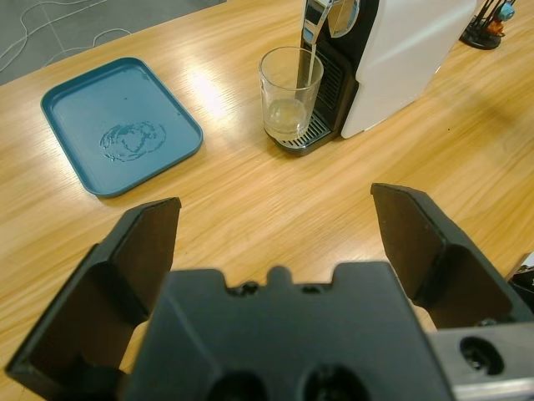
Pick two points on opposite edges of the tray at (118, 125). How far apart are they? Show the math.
Physical span ≈ 17.3 cm
Edge pixels: (64, 153), (172, 95)
Span in pixels = √((172 − 64)² + (153 − 95)²) = 123 px
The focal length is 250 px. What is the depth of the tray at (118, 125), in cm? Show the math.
Distance = focal length × physical span / span in pixels = 250 × 17.3 / 123 = 35.2 cm
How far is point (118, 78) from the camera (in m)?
0.407
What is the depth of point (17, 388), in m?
0.232
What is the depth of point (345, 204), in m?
0.335
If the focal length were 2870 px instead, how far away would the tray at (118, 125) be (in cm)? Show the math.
Distance = focal length × physical span / span in pixels = 2870 × 17.3 / 123 = 403.7 cm
